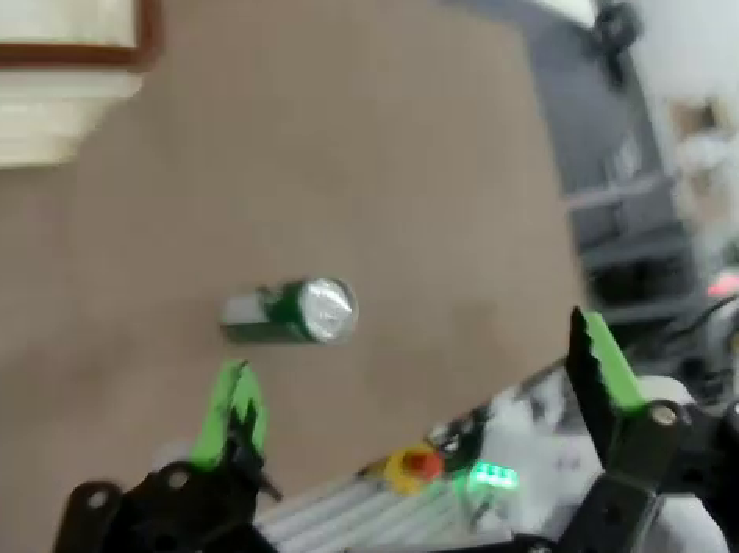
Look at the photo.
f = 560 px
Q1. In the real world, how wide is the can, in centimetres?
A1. 4.8 centimetres

